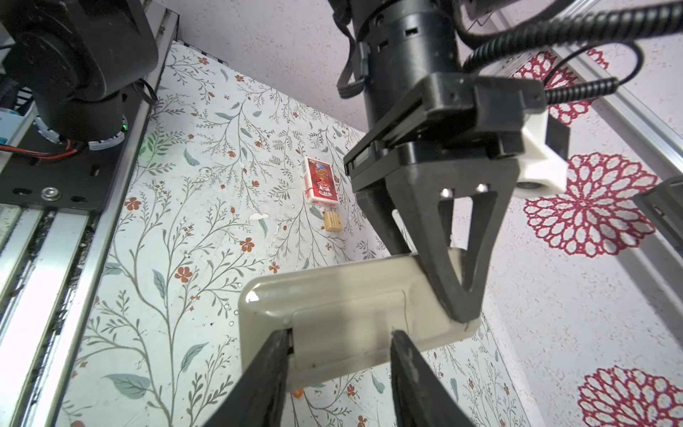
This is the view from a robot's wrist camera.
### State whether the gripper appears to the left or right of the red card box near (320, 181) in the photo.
Right.

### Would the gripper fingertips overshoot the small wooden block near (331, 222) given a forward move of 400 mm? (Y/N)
Y.

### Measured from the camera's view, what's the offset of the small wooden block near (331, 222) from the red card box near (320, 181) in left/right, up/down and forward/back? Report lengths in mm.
Right by 21 mm, then down by 68 mm, then back by 23 mm.

